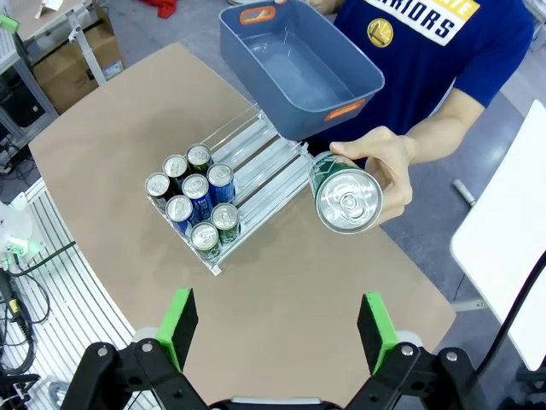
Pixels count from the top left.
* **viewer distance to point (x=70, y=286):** 73 centimetres
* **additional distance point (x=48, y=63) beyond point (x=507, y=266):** 70 centimetres
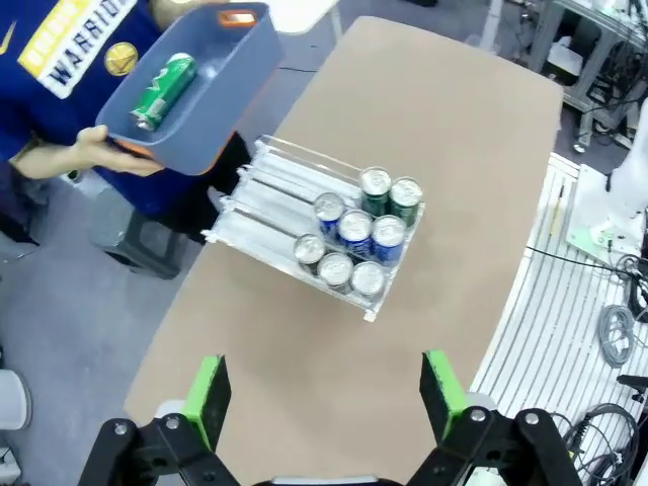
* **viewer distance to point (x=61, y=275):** 179 centimetres
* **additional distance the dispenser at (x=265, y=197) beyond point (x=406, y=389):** 14 centimetres
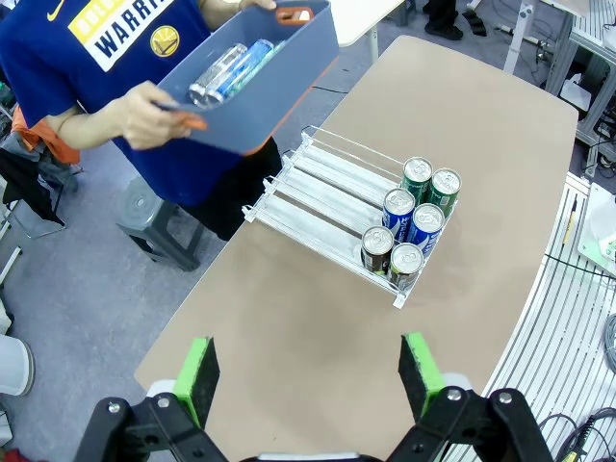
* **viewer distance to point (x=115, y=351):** 158 centimetres
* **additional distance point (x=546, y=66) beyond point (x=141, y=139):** 148 centimetres
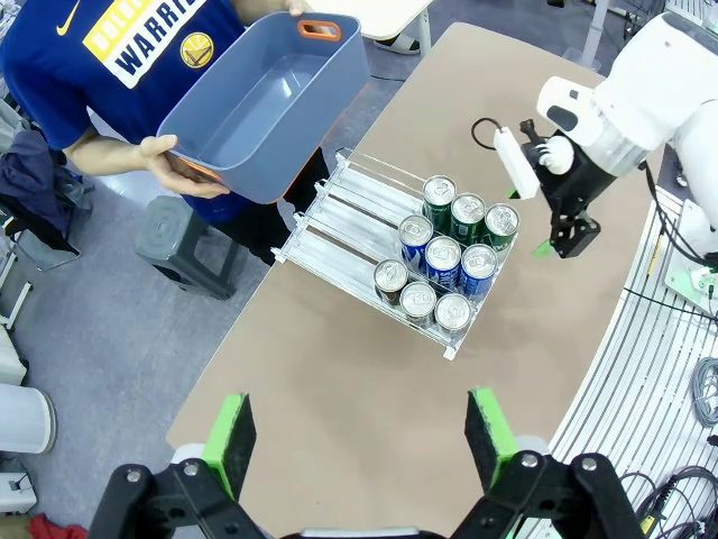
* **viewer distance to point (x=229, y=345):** 74 centimetres
